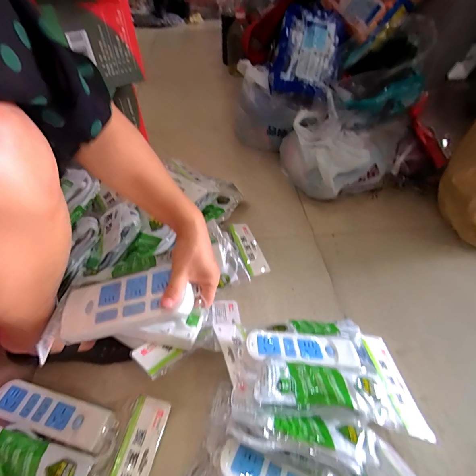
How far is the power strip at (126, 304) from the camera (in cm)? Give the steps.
Edge pixels: (60, 326), (193, 291)
True size: about 19.8 cm
Size in pixels = sqrt((193 - 60)^2 + (326 - 291)^2) = 138 px
Focal length: about 280 px
Distance = focal length * true size / size in pixels = 280 * 19.8 / 138 = 40.2 cm
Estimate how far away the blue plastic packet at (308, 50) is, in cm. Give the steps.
Edge pixels: (319, 4), (293, 95)
True size: about 26.6 cm
Size in pixels = sqrt((319 - 293)^2 + (95 - 4)^2) = 95 px
Distance = focal length * true size / size in pixels = 280 * 26.6 / 95 = 78.4 cm
